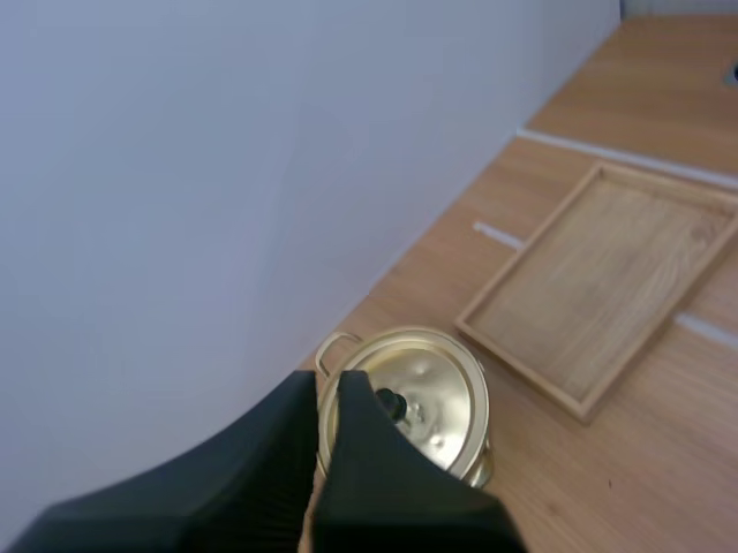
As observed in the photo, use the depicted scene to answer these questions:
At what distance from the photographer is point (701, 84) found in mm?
543

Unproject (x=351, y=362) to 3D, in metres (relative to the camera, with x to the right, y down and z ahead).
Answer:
(-0.027, 0.088, 0.455)

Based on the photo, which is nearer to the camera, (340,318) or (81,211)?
(81,211)

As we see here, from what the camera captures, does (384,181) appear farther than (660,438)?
Yes

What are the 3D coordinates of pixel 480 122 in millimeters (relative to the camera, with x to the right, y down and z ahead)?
(136, -202, 592)

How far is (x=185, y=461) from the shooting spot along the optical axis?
7.1cm

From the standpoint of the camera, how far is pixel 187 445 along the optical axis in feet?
1.74

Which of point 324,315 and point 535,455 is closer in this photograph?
point 535,455

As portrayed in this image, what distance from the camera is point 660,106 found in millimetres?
552

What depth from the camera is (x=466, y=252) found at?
562mm

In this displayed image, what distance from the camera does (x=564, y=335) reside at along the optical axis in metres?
0.44

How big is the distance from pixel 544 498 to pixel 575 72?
0.59 metres

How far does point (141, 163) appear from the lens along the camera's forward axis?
369 millimetres

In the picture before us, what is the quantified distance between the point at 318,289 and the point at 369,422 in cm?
46.5

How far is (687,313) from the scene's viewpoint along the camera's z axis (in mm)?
404

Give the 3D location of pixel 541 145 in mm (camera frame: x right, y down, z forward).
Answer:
(223, -177, 608)

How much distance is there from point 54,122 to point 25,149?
0.03 meters

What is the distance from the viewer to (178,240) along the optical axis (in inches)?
16.36

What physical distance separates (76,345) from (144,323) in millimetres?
58

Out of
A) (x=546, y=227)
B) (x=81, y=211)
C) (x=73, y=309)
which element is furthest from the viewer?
(x=546, y=227)

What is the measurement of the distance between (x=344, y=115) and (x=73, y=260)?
284 millimetres

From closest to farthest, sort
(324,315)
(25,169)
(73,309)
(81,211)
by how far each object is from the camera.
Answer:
(25,169) → (81,211) → (73,309) → (324,315)

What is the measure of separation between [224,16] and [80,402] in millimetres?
375
